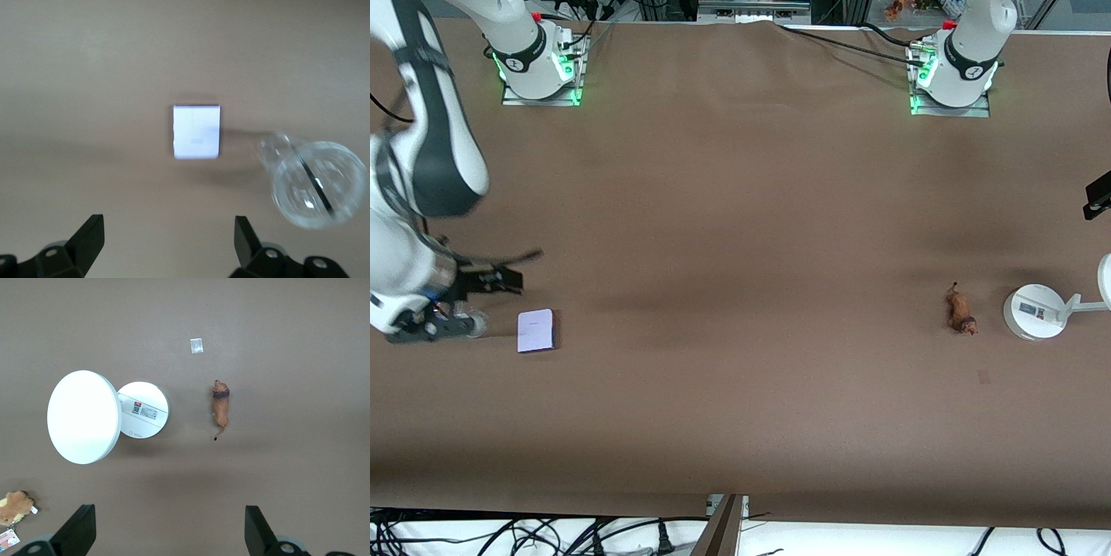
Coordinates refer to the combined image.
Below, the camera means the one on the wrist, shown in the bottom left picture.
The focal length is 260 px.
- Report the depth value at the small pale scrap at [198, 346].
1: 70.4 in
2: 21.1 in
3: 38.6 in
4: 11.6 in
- 2
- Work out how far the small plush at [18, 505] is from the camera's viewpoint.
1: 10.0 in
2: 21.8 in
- 2
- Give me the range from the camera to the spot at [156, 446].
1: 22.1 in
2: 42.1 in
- 1
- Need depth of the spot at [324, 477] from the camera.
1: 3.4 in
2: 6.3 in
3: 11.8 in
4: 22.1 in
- 4
